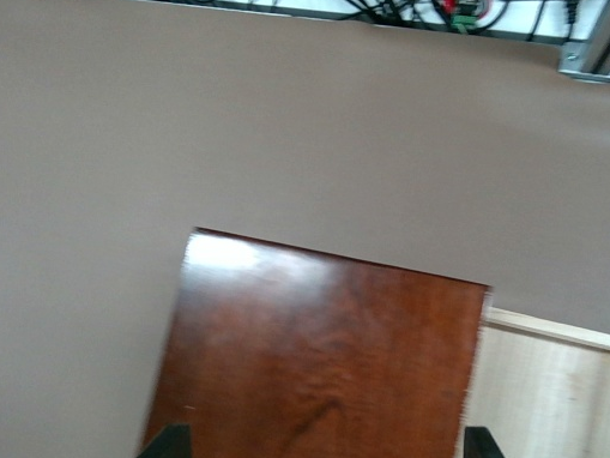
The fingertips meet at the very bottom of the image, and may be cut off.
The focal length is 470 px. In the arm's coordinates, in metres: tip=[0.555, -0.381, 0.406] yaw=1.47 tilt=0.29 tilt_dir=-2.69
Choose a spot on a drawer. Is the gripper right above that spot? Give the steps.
Drawer: at (556, 396)
Spot straight below the gripper: (385, 395)
Offset right in the image ≈ 0.148 m
Offset up in the image ≈ -0.010 m
Image right, in the arm's axes = (cos(yaw), sin(yaw)) = (cos(1.47), sin(1.47)) = (0.101, 0.995)
Image up, in the arm's axes = (-sin(yaw), cos(yaw)) = (-0.995, 0.101)
Move = offset right × image right + offset up × image up = 0.148 × (0.101, 0.995) + (-0.010) × (-0.995, 0.101) = (0.025, 0.146) m
New position = tip + move = (0.555, -0.381) + (0.025, 0.146) = (0.580, -0.235) m
Length of the move = √(0.025² + 0.146²) = 0.148 m
Lined up (within 0.02 m)? 0.148 ≥ 0.02, so no
